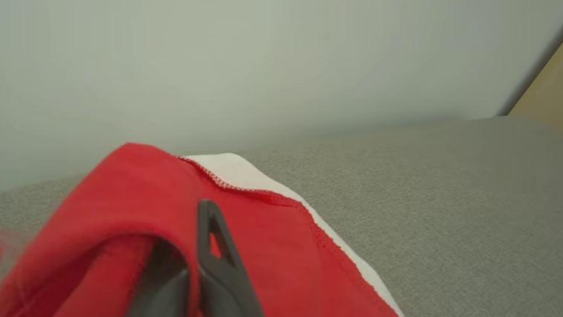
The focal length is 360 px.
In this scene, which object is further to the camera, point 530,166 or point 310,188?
point 530,166

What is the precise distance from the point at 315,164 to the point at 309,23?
20.9cm

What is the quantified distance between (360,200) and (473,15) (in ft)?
1.45

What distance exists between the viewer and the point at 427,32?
22.12 inches

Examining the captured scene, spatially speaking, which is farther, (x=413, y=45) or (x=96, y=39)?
(x=413, y=45)

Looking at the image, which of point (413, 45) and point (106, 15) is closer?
point (106, 15)

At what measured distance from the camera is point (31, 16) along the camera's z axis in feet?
0.93

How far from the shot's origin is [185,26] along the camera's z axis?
36.7 centimetres

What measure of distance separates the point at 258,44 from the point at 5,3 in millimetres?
256

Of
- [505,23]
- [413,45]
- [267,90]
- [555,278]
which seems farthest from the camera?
[505,23]

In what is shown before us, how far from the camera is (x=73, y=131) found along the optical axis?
35.9cm

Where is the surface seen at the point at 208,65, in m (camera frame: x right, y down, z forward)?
(-0.082, -0.105, 0.408)

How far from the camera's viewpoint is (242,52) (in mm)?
423

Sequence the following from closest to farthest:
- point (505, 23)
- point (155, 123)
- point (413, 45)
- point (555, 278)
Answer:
point (555, 278) → point (155, 123) → point (413, 45) → point (505, 23)

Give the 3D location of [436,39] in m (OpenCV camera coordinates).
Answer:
(0.218, -0.169, 0.582)

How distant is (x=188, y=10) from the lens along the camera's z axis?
1.182 feet

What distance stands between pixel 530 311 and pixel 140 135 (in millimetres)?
386

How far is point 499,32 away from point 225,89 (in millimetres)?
479

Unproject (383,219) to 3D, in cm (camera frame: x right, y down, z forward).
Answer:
(7.3, 4.5, 27.3)

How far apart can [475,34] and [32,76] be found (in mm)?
623

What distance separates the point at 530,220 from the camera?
33.6cm

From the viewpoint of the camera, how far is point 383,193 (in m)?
0.30

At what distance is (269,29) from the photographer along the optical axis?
42.5cm
